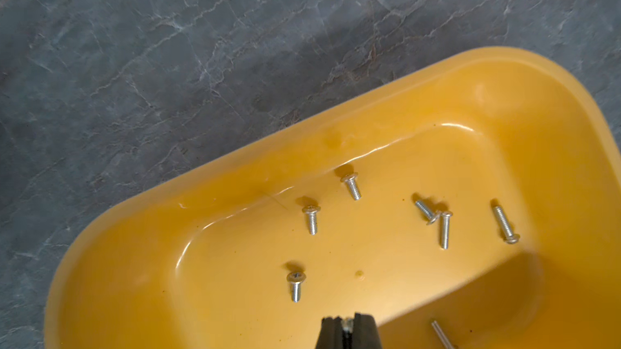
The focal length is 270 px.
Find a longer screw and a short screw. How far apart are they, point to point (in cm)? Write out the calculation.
Longer screw: at (295, 278), depth ≈ 16.5 cm
Short screw: at (510, 237), depth ≈ 17.2 cm
Gap across the image ≈ 13.5 cm
Depth gap = 17.2 − 16.5 = 0.7 cm
Distance = √(gap across the image² + depth gap²) = √(13.5² + 0.7²) = 13.5 cm
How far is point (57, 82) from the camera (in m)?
0.169
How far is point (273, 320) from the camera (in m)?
0.167
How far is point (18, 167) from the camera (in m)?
0.167
